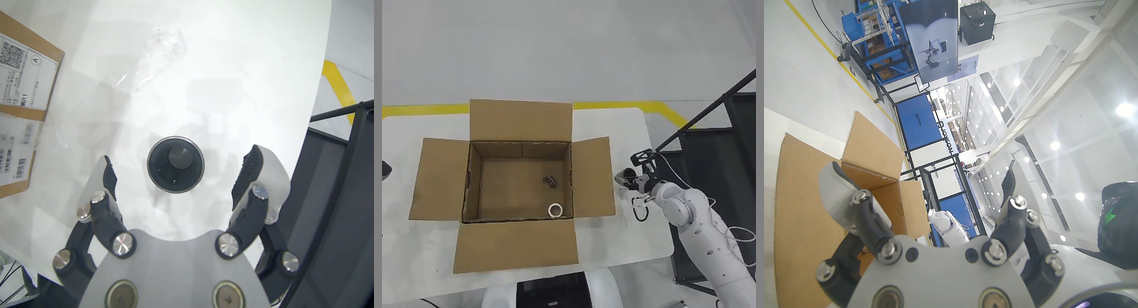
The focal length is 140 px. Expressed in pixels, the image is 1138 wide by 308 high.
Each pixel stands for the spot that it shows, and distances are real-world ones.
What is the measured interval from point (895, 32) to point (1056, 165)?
5.586m

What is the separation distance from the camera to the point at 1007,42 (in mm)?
3175

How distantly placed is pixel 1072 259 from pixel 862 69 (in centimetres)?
316.5

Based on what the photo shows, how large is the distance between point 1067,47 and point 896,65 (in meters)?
3.845

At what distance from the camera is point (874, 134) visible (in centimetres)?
38.2

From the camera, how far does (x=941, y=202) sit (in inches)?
126.69

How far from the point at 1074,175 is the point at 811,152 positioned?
557.0 centimetres

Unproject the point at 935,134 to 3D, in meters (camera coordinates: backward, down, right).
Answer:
(-3.489, -0.536, -0.183)

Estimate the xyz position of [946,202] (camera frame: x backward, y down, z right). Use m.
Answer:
(-3.203, 1.045, 0.079)

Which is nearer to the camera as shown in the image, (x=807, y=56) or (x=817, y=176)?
(x=817, y=176)

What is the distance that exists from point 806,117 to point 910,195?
1.164 m

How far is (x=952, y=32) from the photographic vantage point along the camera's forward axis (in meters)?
2.113

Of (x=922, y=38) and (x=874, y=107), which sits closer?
(x=922, y=38)

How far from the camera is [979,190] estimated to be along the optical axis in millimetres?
6166

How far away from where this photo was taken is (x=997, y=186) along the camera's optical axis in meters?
6.034

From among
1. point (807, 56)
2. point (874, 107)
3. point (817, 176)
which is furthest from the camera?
point (874, 107)

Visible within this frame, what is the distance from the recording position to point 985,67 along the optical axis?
3.710 meters

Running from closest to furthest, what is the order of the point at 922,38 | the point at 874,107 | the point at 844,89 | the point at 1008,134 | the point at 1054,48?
the point at 844,89, the point at 922,38, the point at 874,107, the point at 1054,48, the point at 1008,134

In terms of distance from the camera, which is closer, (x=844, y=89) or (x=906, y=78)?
(x=844, y=89)

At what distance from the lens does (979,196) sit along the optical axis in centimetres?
611.1

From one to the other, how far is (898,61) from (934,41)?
0.755 meters

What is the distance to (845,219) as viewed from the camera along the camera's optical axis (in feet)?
0.253

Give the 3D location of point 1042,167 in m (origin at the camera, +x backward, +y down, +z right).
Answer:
(-4.897, 0.398, 3.568)
